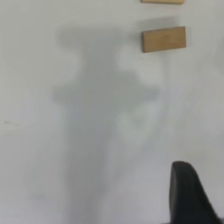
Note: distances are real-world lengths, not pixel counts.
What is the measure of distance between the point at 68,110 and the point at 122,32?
0.494 feet

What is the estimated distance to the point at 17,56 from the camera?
469mm

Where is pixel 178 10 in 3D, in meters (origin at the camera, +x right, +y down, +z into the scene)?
(0.102, -0.154, 0.455)

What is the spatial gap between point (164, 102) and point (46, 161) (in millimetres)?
217

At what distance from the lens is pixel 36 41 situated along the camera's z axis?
0.47m

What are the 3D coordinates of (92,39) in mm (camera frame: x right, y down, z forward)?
(-31, -113, 464)

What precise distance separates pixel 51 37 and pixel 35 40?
0.98 inches

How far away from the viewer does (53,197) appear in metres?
0.51

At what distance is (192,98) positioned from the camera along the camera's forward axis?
47.7 centimetres

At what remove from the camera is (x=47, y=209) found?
511 mm

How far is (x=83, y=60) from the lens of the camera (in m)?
0.47

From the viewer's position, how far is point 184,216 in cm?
8.4

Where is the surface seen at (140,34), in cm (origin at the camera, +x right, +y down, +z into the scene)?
(4.4, -12.1, 46.1)

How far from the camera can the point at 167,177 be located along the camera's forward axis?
0.50 metres

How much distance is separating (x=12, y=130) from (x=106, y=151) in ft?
0.52

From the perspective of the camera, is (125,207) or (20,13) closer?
(20,13)

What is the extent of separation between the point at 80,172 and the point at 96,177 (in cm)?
2.9

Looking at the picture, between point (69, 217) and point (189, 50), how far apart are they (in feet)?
1.12

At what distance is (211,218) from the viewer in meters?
0.08
